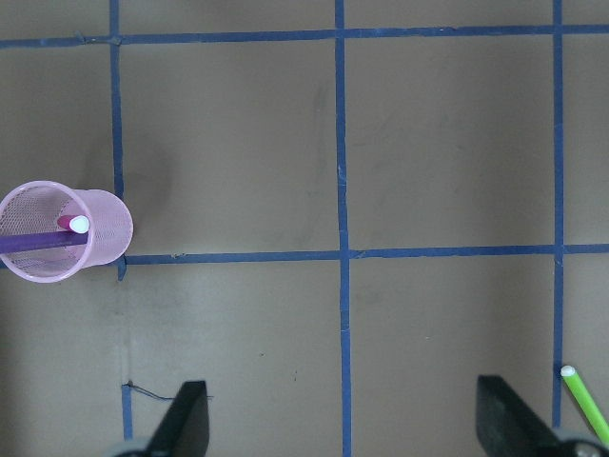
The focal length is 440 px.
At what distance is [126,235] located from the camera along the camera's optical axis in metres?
0.463

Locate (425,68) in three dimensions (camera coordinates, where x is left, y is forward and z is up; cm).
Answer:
(-12.9, 47.7, 17.3)

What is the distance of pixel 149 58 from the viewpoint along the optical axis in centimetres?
47.7

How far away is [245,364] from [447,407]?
231 mm

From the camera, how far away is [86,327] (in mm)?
491

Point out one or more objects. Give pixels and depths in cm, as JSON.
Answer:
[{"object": "cup", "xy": [105, 233], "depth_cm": 41.2}]

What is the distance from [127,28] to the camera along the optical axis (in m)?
0.475

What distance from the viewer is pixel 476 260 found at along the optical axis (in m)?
0.487

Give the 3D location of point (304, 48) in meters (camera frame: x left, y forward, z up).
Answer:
(0.002, 0.476, 0.194)

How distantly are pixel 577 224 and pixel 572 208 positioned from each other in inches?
0.70

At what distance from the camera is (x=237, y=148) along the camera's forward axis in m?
0.481

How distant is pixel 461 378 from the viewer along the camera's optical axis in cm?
49.4

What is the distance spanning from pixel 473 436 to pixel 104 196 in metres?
0.477

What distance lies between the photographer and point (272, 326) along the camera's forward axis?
0.491m

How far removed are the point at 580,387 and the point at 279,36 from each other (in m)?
0.503
